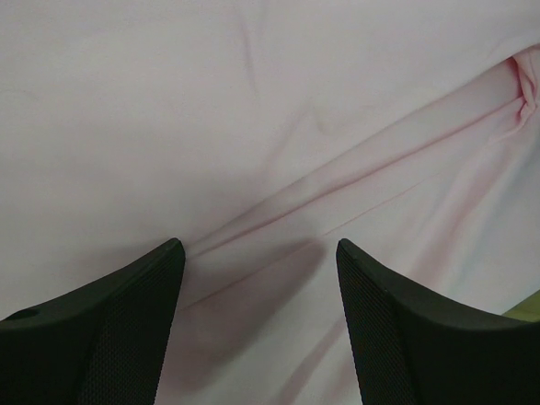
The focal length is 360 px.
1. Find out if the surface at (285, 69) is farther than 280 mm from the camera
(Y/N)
N
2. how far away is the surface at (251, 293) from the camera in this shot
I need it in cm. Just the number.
16.3
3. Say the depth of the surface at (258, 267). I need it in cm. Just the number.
16.4
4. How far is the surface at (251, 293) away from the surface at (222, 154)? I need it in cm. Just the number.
6.4
